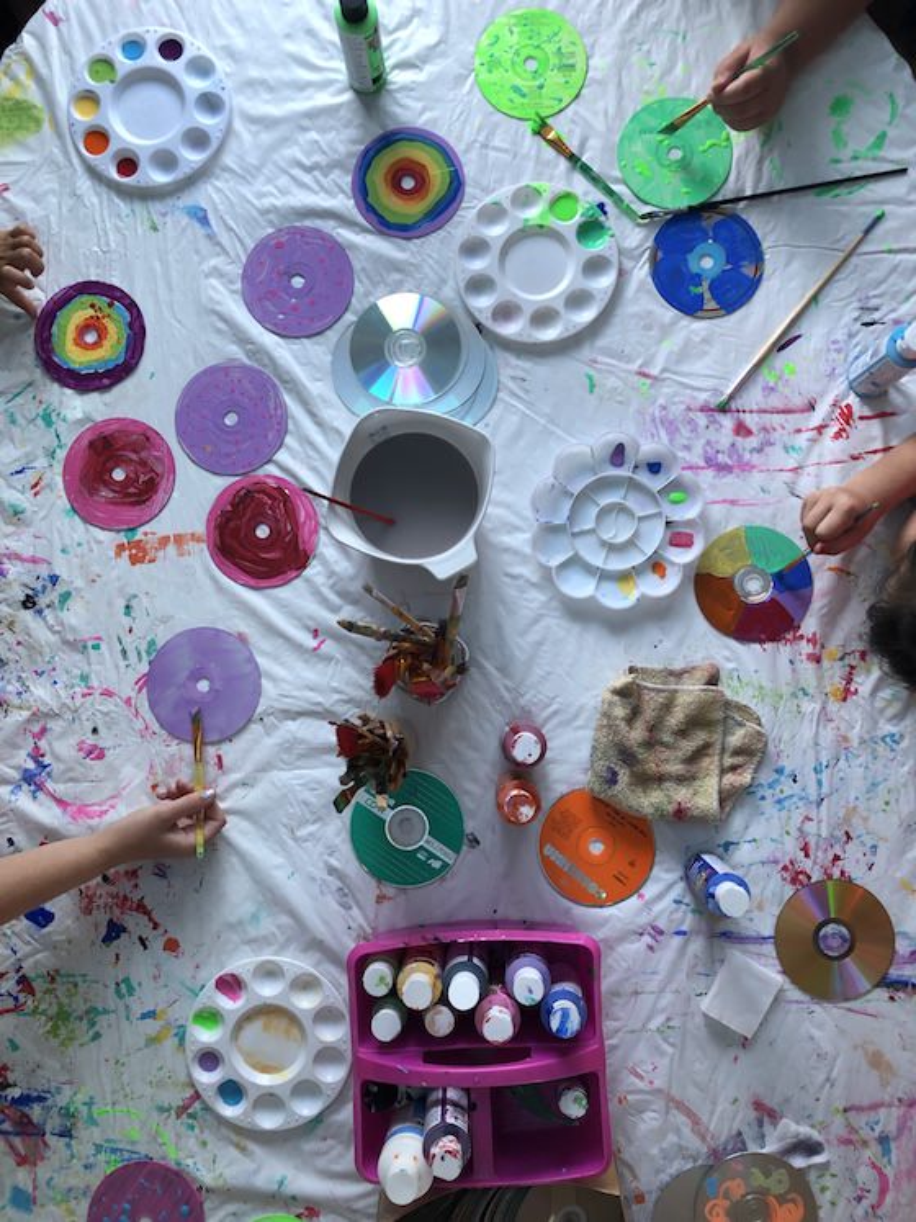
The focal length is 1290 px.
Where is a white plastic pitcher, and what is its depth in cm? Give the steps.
Position in the image: (414, 489)
Endpoints: (378, 409), (452, 576)
Apparent size = √((452 - 378)² + (576 - 409)²) = 183 px
Physical size ≈ 18.3 cm
Distance = focal length · physical size / apparent size = 1290 · 18.3 / 183 = 129.0 cm
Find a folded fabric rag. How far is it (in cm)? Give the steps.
Position in the image: (674, 745)
Endpoints: (592, 740), (764, 750)
Apparent size = √((764 - 592)² + (750 - 740)²) = 172 px
Physical size ≈ 17.6 cm
Distance = focal length · physical size / apparent size = 1290 · 17.6 / 172 = 132.0 cm
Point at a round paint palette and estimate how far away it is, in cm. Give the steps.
Position in the image: (269, 1044)
Endpoints: (260, 1129), (277, 959)
Apparent size = √((277 - 260)² + (1129 - 959)²) = 171 px
Physical size ≈ 17.3 cm
Distance = focal length · physical size / apparent size = 1290 · 17.3 / 171 = 130.5 cm
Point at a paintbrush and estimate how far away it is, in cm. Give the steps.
Position in the image: (795, 313)
Endpoints: (717, 409), (884, 210)
Apparent size = √((884 - 717)² + (409 - 210)²) = 260 px
Physical size ≈ 27.7 cm
Distance = focal length · physical size / apparent size = 1290 · 27.7 / 260 = 137.4 cm
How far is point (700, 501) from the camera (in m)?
1.349
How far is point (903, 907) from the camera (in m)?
1.318
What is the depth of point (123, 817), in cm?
132.2
